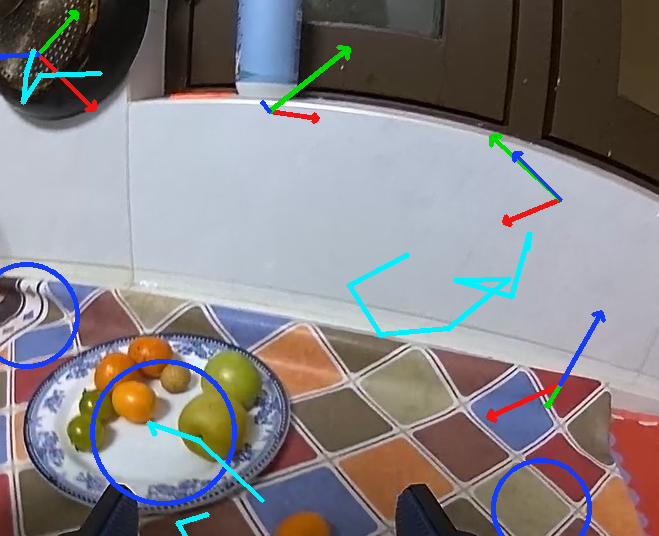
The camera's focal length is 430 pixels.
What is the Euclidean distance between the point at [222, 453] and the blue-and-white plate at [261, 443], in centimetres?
3.5 cm.

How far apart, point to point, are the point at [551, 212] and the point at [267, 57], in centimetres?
29.1 cm.

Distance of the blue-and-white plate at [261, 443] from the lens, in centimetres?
29.3 cm.

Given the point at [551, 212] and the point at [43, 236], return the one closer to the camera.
The point at [551, 212].

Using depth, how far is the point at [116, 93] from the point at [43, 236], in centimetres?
20.5 cm.

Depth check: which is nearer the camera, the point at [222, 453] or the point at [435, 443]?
The point at [222, 453].

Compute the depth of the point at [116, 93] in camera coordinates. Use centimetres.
38.4 cm.

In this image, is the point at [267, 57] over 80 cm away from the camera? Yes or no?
No.

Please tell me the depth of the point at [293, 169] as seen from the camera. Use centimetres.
39.4 cm.

